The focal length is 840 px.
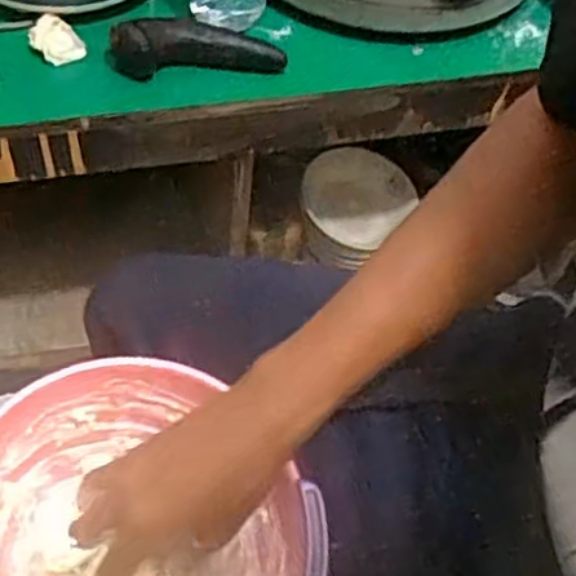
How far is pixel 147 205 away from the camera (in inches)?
43.12

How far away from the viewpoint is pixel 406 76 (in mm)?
846

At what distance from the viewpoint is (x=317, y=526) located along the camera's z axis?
494 mm

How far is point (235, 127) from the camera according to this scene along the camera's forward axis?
32.83 inches

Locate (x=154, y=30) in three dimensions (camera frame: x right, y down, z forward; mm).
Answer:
(-130, -249, 784)

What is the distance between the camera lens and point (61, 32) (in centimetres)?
79.3

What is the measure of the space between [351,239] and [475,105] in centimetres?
29.3

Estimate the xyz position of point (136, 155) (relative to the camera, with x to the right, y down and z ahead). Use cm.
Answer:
(-15.4, -13.5, 83.1)

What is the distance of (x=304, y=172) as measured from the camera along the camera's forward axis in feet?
3.518

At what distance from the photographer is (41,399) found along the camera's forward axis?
20.74 inches

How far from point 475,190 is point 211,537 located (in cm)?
24.7

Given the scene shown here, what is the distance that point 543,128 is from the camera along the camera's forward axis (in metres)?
0.455

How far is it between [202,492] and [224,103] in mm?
442

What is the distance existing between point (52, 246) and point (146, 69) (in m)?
0.377

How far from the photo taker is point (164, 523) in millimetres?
474

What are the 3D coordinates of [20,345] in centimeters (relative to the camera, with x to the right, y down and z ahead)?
(-35.7, 7.4, 110.9)

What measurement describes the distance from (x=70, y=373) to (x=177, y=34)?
399 mm

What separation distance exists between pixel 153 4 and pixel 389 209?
0.433 metres

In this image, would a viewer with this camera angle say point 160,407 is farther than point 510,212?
Yes
